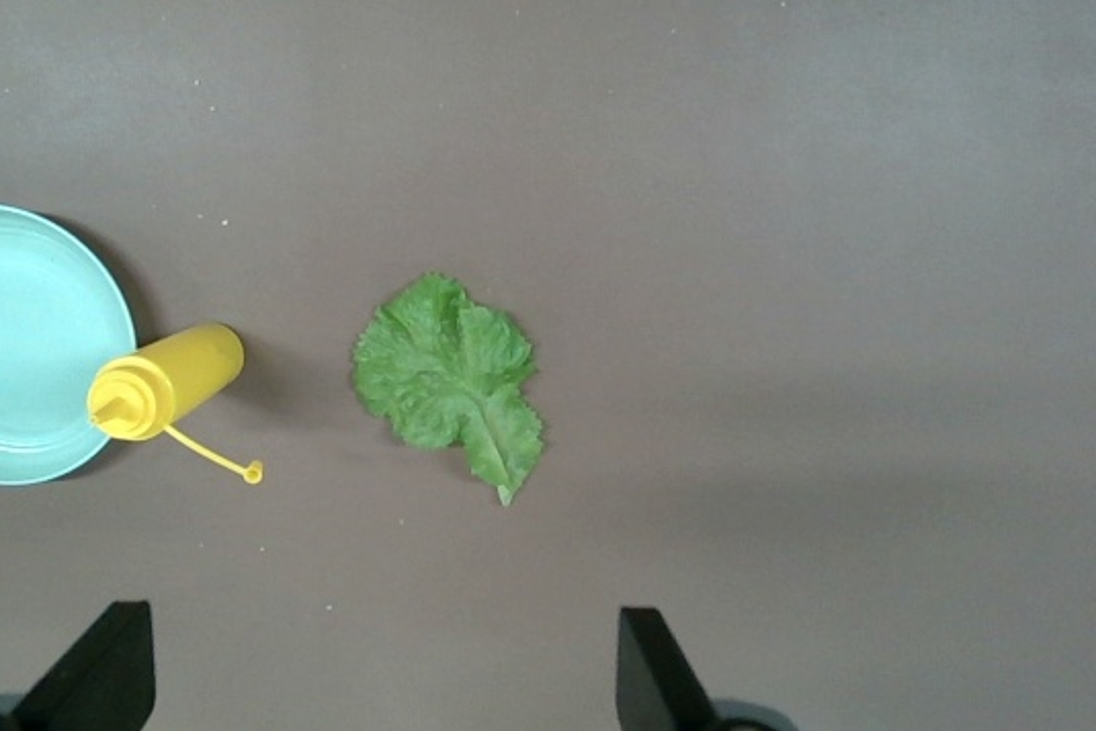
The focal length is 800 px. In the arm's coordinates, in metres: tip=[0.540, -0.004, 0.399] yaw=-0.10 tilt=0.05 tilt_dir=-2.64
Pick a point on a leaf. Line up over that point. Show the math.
Leaf: at (443, 363)
Spot straight below the gripper: (446, 343)
Offset right in the image ≈ -0.003 m
Offset up in the image ≈ -0.014 m
Image right, in the arm's axes = (cos(yaw), sin(yaw)) = (cos(-0.10), sin(-0.10)) = (0.995, -0.100)
Image up, in the arm's axes = (-sin(yaw), cos(yaw)) = (0.100, 0.995)
Move = offset right × image right + offset up × image up = -0.003 × (0.995, -0.100) + (-0.014) × (0.100, 0.995) = (-0.004, -0.014) m
New position = tip + move = (0.540, -0.004) + (-0.004, -0.014) = (0.536, -0.018) m
Distance to move = √((-0.004)² + (-0.014)²) = 0.015 m
Lined up already (within 0.02 m)? 0.015 < 0.02, so yes
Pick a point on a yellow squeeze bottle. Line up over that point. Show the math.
Yellow squeeze bottle: at (150, 385)
Spot straight below the gripper: (446, 343)
Offset right in the image ≈ -0.152 m
Offset up in the image ≈ 0.000 m
Image right, in the arm's axes = (cos(yaw), sin(yaw)) = (cos(-0.10), sin(-0.10)) = (0.995, -0.100)
Image up, in the arm's axes = (-sin(yaw), cos(yaw)) = (0.100, 0.995)
Move = offset right × image right + offset up × image up = -0.152 × (0.995, -0.100) + 0.000 × (0.100, 0.995) = (-0.151, 0.015) m
New position = tip + move = (0.540, -0.004) + (-0.151, 0.015) = (0.389, 0.011) m
Distance to move = √((-0.151)² + 0.015²) = 0.152 m
Lined up already (within 0.02 m)? 0.152 ≥ 0.02, so no
